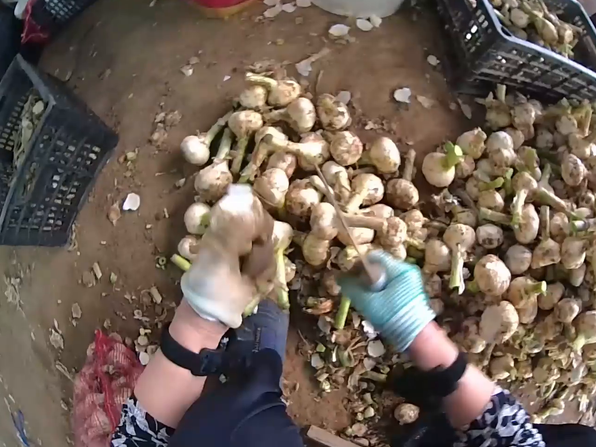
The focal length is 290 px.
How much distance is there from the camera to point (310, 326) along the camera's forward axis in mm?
489

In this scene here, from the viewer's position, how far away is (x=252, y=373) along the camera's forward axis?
0.989 feet

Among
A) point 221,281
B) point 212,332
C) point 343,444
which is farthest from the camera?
point 343,444

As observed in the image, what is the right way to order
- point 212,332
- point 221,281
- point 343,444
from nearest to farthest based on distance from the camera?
point 221,281 < point 212,332 < point 343,444

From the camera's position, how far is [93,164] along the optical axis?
495mm

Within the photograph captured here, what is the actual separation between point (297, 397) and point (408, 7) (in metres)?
0.937

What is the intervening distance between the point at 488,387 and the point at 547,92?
2.220 feet

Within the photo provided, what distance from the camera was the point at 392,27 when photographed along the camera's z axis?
53.0cm

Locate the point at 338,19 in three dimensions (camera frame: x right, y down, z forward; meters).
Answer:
(0.078, -0.478, 0.540)

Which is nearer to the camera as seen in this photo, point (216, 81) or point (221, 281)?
point (221, 281)

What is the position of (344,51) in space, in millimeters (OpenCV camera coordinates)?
(87, -368, 527)

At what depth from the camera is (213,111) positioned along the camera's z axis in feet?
1.768

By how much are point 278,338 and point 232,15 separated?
0.696 metres

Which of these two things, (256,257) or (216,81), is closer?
(256,257)

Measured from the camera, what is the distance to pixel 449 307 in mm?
452

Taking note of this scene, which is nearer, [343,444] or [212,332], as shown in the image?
[212,332]

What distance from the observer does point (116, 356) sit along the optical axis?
425 mm

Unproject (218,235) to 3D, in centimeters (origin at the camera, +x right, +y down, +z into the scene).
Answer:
(-5.8, 0.9, 20.6)

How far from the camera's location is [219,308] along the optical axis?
9.28 inches

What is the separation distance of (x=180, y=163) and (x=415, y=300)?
1.584 feet

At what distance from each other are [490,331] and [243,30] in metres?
0.770

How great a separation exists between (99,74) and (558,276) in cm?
112.6

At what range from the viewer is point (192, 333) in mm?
242
